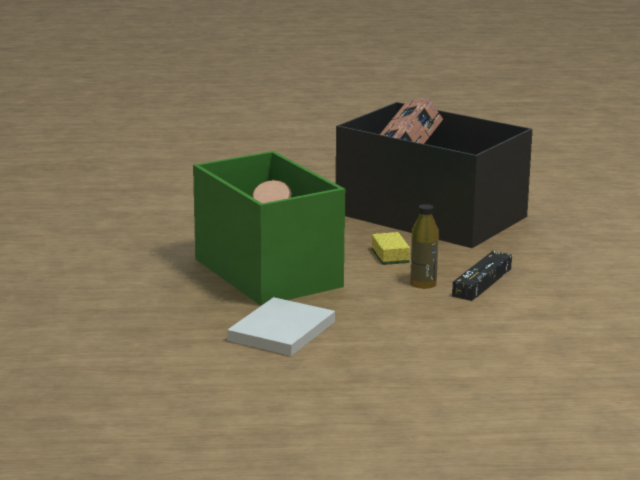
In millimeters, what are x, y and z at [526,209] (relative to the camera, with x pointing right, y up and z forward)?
(493, 73, 3546)

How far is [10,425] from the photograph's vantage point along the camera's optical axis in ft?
8.410

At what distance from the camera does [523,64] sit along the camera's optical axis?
4.927m

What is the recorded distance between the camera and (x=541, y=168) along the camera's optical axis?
12.807 ft

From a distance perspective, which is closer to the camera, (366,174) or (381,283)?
(381,283)

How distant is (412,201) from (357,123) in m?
0.262

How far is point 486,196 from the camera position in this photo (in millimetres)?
3363

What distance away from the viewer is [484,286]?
3124 mm

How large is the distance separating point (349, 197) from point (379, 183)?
0.325ft

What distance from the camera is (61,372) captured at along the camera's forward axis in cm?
275.7

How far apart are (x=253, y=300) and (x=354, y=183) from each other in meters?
0.548

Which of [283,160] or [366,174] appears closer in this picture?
[283,160]

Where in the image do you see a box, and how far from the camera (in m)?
[281,326], 2.896 m

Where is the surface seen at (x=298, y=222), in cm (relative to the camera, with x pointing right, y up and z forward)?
(-4.4, 3.6, 303.2)

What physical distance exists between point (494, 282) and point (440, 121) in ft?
1.766

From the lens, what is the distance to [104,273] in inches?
126.27

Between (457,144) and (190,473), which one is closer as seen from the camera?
(190,473)

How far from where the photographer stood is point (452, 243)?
338.9 cm
